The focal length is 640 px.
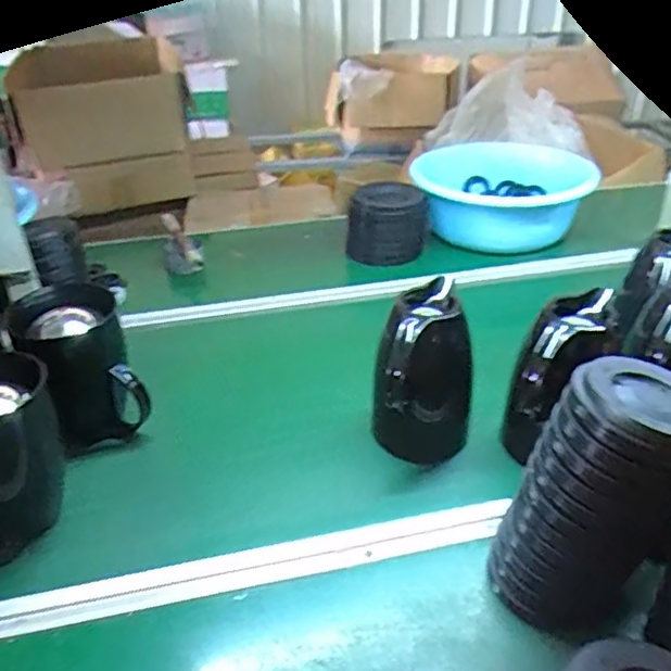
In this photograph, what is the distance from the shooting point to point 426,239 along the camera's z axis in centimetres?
127.3

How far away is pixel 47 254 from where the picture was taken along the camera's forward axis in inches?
41.82

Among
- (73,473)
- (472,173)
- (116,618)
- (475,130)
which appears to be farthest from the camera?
(475,130)

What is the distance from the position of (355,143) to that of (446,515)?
2337mm

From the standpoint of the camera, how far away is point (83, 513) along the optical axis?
0.763m

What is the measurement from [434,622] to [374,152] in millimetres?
2475

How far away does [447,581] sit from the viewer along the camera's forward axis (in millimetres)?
654

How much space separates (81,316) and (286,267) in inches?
24.73

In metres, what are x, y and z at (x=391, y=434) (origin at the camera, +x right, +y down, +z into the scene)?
(0.071, 0.126, 0.807)

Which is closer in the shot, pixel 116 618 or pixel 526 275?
pixel 116 618

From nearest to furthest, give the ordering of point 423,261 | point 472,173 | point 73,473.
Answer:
1. point 73,473
2. point 423,261
3. point 472,173

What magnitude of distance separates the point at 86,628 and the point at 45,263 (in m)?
0.631

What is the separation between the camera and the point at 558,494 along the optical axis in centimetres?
58.7

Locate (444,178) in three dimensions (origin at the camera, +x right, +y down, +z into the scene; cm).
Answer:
(25.3, -36.3, 147.2)

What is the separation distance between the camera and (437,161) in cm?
145.1

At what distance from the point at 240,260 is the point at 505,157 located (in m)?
0.674

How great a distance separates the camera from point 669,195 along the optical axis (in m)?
1.255

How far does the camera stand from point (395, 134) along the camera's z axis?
2.733 m

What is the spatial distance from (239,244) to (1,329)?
59.5 cm

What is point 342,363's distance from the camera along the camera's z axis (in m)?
1.185

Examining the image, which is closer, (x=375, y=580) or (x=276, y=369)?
(x=375, y=580)

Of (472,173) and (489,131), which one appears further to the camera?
(489,131)

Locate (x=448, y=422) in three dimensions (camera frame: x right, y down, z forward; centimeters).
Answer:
(14.5, 11.2, 81.5)
